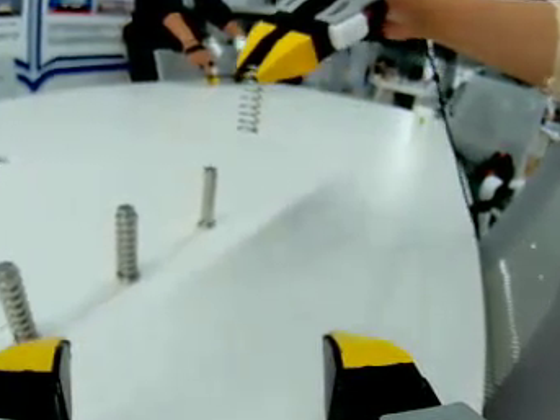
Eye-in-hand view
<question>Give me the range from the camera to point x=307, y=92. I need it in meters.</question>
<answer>It's roughly 1.545 meters from the lens.</answer>
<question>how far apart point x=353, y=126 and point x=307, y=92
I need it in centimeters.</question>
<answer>My estimate is 71.5 centimeters.</answer>
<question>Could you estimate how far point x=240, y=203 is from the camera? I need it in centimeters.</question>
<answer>It's 38.1 centimeters away.</answer>
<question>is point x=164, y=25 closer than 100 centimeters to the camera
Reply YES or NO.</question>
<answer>NO</answer>
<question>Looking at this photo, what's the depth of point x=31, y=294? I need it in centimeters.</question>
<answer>The camera is 18.9 centimeters from point x=31, y=294.</answer>
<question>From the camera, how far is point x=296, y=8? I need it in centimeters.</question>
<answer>The camera is 25.2 centimeters from point x=296, y=8.</answer>
